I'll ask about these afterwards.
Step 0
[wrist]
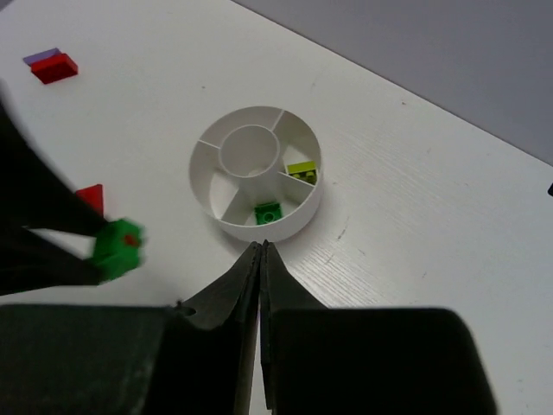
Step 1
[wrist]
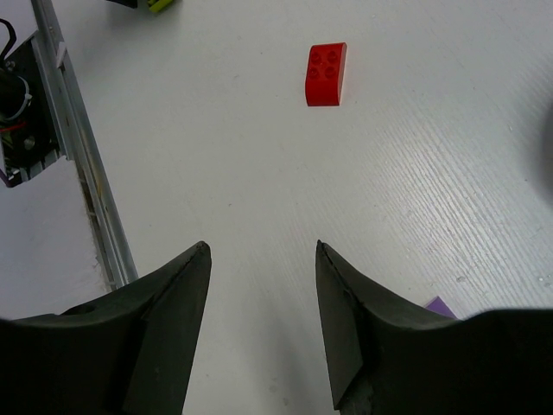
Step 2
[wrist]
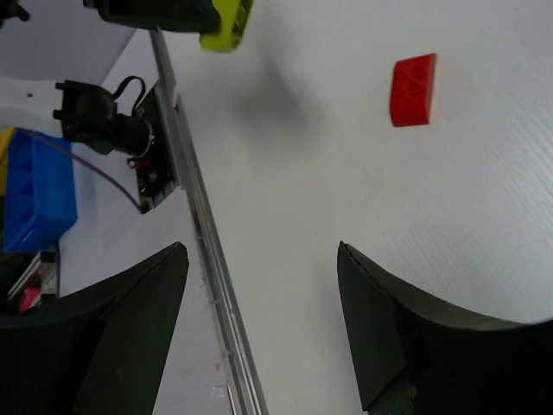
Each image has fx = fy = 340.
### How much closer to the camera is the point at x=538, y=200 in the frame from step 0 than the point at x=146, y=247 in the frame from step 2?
15.4cm.

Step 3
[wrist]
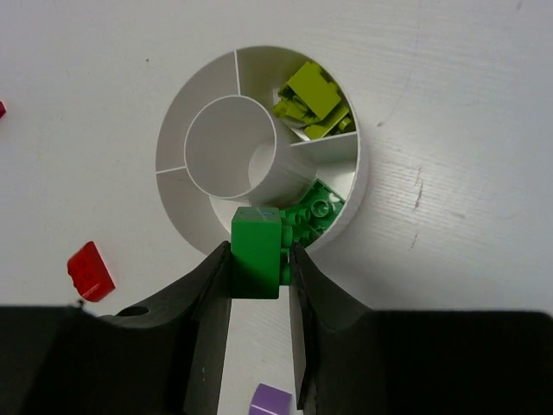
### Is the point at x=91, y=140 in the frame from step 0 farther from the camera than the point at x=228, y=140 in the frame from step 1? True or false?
True.

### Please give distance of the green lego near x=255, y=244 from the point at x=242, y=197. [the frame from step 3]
7.3cm.

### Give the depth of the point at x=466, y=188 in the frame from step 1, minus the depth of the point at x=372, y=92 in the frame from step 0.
-21.3cm.

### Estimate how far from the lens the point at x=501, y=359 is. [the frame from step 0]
35.1cm.

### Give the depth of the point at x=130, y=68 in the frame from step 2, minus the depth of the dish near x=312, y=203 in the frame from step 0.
34.3cm.

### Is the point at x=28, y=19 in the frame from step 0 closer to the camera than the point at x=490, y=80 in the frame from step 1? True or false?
False.

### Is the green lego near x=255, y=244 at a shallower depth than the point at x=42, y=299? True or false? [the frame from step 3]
True.

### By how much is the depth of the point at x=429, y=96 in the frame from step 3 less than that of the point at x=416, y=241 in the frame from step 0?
13.3cm.

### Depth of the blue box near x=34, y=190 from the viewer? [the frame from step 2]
74.2cm.

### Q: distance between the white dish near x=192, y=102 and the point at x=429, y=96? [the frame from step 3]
18.9cm.

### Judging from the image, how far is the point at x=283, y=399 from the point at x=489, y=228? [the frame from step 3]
22.2cm.

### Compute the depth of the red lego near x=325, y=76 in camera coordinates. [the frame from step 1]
31.6cm.

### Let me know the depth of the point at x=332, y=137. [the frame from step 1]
32.3cm.

